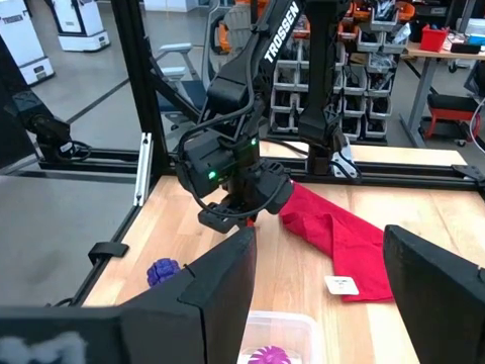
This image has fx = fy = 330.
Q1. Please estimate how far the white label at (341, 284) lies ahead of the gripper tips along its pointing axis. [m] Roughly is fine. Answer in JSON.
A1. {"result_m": 0.32}

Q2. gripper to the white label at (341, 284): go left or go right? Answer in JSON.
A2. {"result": "right"}

